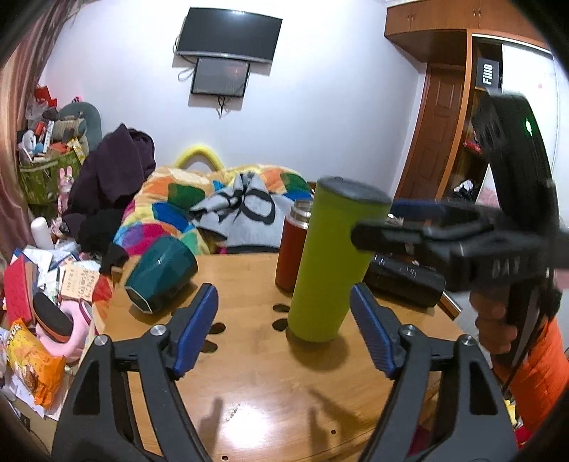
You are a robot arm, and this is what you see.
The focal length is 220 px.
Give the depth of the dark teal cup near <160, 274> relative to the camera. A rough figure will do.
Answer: ~22 cm.
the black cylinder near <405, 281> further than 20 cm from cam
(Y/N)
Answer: Y.
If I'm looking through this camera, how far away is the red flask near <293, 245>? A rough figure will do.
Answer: ~28 cm.
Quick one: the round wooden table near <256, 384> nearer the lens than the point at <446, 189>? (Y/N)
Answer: Y.
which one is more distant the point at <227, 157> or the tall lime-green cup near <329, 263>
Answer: The point at <227, 157>.
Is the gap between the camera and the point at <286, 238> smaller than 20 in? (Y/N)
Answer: Y.
